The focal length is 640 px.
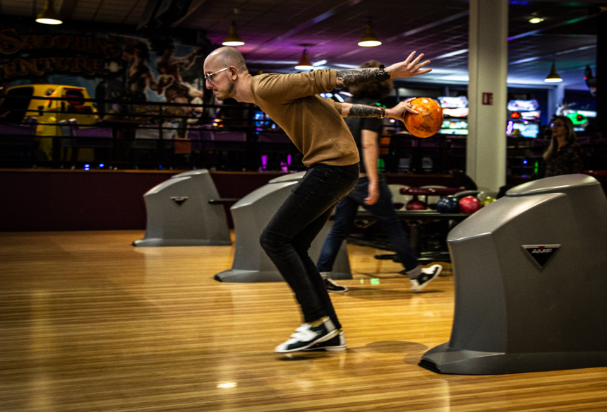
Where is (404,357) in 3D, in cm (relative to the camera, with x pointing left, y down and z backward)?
(-43, 65, -274)

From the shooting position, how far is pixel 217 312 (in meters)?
3.68

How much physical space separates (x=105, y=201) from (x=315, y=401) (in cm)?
735

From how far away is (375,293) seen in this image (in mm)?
4352

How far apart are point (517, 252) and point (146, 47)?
42.5 feet

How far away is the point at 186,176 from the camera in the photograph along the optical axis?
274 inches

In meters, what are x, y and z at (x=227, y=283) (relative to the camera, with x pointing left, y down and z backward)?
(0.56, 0.57, -4.68)

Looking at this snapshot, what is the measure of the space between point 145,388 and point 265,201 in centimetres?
250

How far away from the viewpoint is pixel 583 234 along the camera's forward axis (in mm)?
2523

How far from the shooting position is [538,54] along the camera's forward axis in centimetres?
1673

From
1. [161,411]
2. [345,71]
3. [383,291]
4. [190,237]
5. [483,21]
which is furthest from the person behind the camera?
[483,21]

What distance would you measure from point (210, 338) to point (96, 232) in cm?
601

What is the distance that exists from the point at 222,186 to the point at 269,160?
102 inches

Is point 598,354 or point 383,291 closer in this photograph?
point 598,354

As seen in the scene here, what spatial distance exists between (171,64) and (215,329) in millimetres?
11955

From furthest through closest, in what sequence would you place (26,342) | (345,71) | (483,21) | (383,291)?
(483,21) → (383,291) → (26,342) → (345,71)

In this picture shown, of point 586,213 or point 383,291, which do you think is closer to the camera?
point 586,213

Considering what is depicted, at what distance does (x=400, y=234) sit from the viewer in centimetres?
421

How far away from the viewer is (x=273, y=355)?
2744 millimetres

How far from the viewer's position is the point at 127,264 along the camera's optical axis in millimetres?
5633

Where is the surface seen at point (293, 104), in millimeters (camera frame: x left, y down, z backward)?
(38, -403, -2520)

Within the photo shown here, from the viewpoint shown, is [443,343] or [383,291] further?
[383,291]

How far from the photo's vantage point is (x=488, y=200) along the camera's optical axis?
6.09 meters
